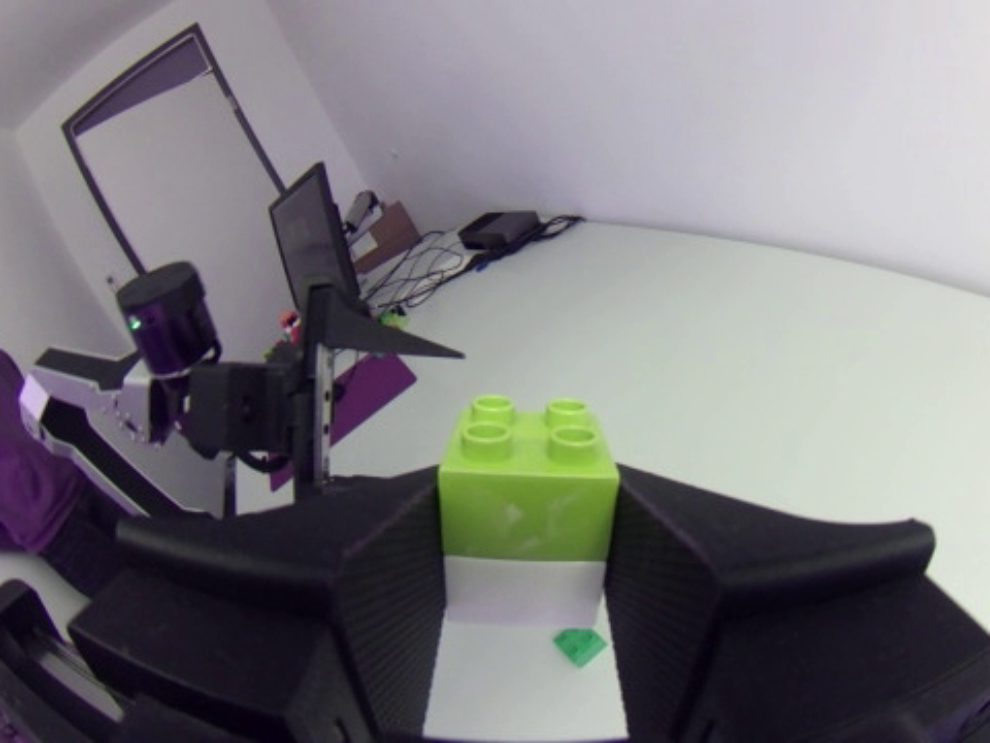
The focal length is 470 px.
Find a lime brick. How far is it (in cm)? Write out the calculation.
Position in the image: (531, 473)
Edges: (440, 473), (617, 483)
Apparent size = √((617 - 440)² + (483 - 473)²) = 177 px
Physical size ≈ 3.2 cm
Distance from the camera = focal length · physical size / apparent size = 470 · 3.2 / 177 = 8.5 cm
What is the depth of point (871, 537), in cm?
4.1
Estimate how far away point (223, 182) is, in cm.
198.6
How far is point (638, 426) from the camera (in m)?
0.517
